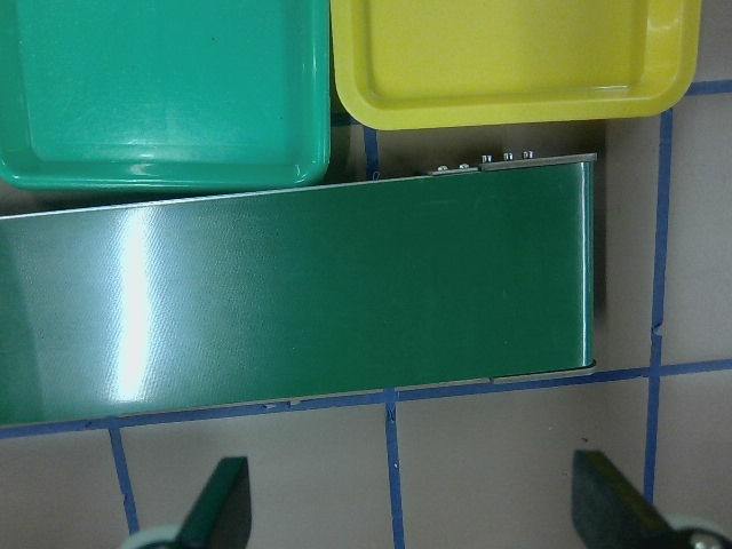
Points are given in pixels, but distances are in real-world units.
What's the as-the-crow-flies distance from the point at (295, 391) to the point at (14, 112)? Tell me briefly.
I get 29.4 centimeters.

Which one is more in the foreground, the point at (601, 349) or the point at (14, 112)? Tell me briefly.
The point at (14, 112), it seems.

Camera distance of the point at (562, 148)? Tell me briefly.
The depth is 42.2 centimeters.

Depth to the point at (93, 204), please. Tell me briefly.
41.9 centimeters.

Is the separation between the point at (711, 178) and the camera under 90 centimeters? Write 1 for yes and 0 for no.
1

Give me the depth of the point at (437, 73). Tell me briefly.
About 40.4 centimeters from the camera.

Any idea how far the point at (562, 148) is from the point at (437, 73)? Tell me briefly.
Around 11.5 centimeters, point to point.

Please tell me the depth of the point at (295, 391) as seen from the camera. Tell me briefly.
Depth: 38.6 centimeters.

